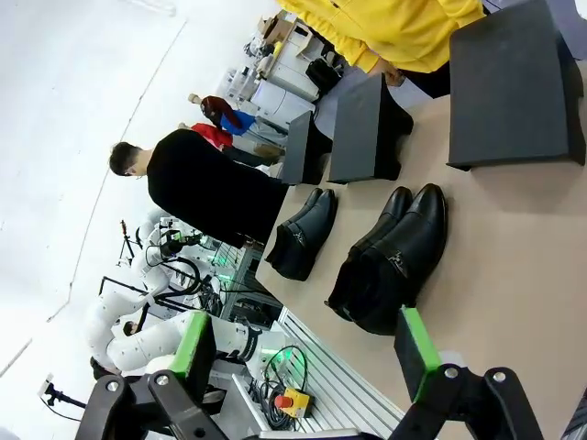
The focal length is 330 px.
Would the dark shoe @ column 300, row 238 make it through a 300 millimeters-wide passage? Reply YES or NO.
=> YES
How much length does the dark shoe @ column 300, row 238 have? Use a full sentence.
=> The overall length of the dark shoe @ column 300, row 238 works out to 253 millimeters.
